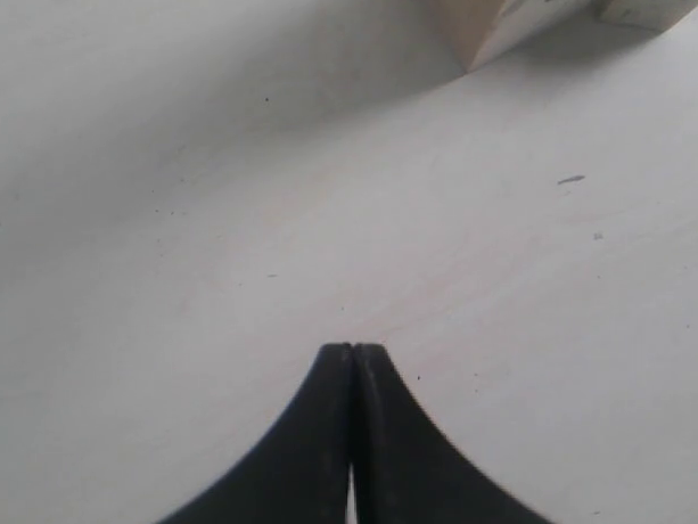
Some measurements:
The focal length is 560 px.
how far apart the spot at pixel x=92, y=140 and the spot at pixel x=25, y=505
Report lengths in meters. Answer in JSON.

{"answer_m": 0.189}

The spot at pixel x=92, y=140 or the spot at pixel x=276, y=515, farther from camera? Answer in JSON.

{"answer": "spot at pixel x=92, y=140"}

Would the spot at pixel x=690, y=324 be more than 0.19m from the camera in this shot? Answer in JSON.

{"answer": true}

